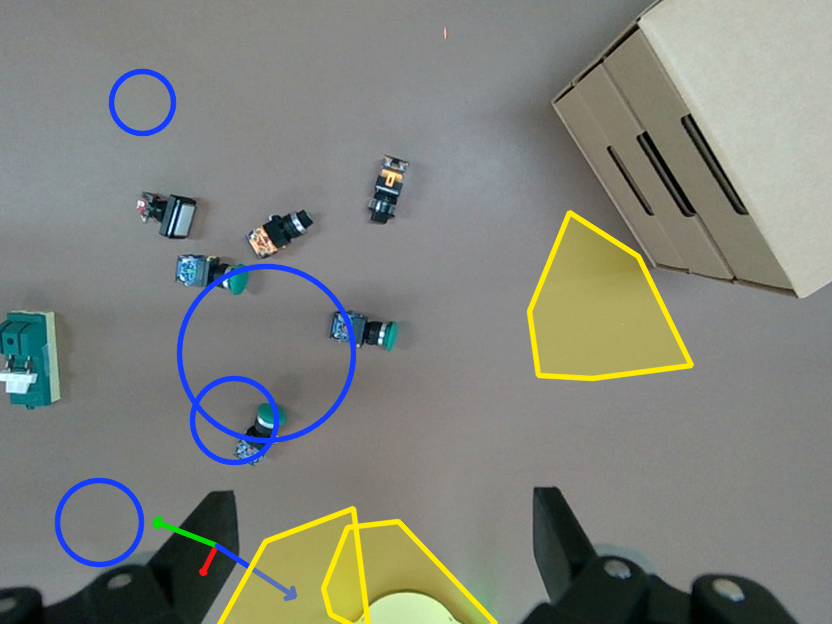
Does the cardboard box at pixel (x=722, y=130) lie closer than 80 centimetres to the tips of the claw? yes
